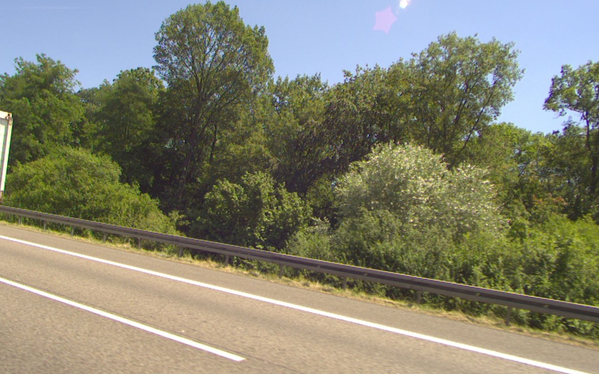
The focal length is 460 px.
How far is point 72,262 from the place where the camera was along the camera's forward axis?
10.7 m

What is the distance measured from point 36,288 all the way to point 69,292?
1.62ft

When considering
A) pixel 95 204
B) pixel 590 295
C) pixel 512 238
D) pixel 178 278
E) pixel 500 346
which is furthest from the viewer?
pixel 95 204

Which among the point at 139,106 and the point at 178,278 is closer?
the point at 178,278

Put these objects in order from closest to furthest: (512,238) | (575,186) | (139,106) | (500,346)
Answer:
1. (500,346)
2. (512,238)
3. (575,186)
4. (139,106)

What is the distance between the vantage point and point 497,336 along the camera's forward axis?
348 inches

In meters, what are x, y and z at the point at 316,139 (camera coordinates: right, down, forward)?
(1.49, -4.18, 42.59)

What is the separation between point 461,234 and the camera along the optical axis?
1670 centimetres

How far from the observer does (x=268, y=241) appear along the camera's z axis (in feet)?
56.6

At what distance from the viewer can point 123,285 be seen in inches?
332

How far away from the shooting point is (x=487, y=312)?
12.4 m

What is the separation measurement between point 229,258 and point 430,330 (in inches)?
293

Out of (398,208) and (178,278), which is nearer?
(178,278)

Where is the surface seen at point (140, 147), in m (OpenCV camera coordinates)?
(-19.35, -4.69, 54.47)

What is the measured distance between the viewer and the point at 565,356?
25.8ft

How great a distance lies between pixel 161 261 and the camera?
1389 cm

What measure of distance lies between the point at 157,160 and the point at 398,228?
44074mm

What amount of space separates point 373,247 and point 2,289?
449 inches

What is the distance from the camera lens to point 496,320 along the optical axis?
11.0 meters

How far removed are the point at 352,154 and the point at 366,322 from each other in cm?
3585

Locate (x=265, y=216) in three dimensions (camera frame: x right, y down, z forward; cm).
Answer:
(-132, 109, 1762)

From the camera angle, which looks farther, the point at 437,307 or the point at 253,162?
the point at 253,162

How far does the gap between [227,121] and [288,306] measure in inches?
1602
